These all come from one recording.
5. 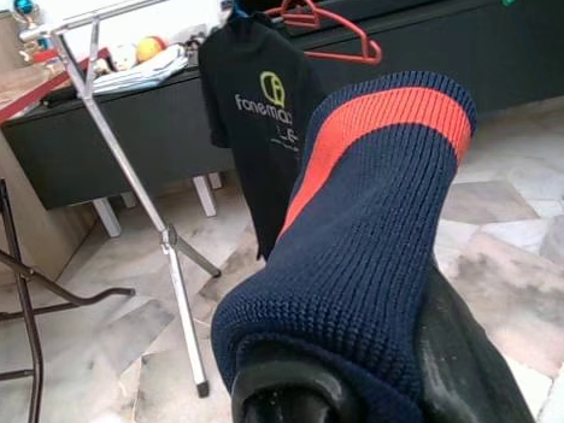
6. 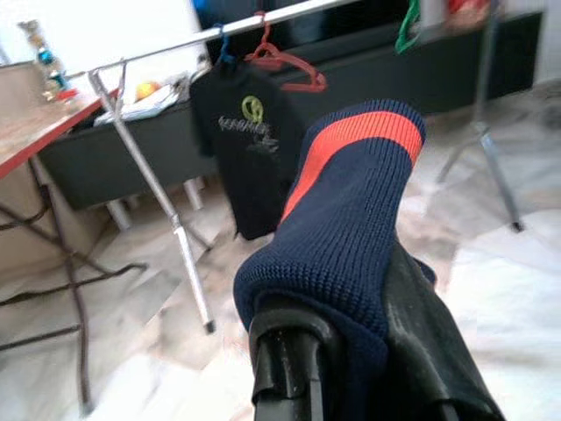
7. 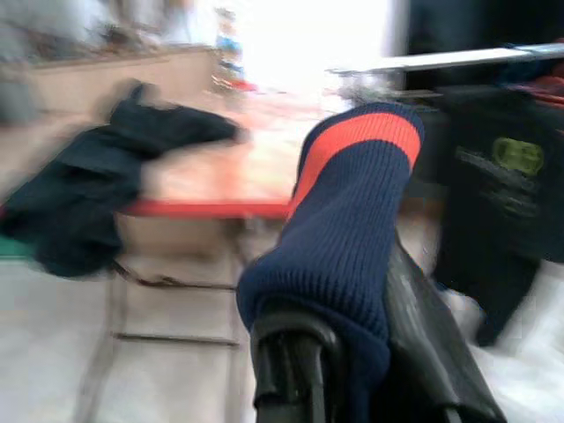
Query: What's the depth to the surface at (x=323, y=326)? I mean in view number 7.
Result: 7.2 centimeters
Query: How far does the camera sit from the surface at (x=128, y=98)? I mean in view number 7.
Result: 59.9 centimeters
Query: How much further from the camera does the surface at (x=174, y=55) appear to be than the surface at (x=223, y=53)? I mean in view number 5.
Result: 69.9 centimeters
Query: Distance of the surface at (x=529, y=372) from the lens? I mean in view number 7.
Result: 96.3 centimeters
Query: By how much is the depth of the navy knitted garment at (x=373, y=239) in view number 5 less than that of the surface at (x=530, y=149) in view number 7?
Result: 69.2 centimeters
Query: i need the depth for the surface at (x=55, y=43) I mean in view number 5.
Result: 88.3 centimeters
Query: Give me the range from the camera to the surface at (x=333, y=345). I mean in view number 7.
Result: 7.2 centimeters
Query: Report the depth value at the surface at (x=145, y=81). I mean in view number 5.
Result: 147.4 centimeters
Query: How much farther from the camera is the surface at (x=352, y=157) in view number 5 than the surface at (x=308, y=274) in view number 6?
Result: 3.2 centimeters
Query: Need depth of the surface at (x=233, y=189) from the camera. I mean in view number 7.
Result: 43.8 centimeters
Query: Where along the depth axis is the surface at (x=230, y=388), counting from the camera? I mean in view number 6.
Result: 92.1 centimeters
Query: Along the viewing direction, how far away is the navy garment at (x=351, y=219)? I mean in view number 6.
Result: 6.9 centimeters
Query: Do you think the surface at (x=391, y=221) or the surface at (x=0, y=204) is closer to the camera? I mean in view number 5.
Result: the surface at (x=391, y=221)
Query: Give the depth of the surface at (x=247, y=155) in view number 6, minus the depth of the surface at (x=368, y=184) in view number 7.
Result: 97.6 centimeters
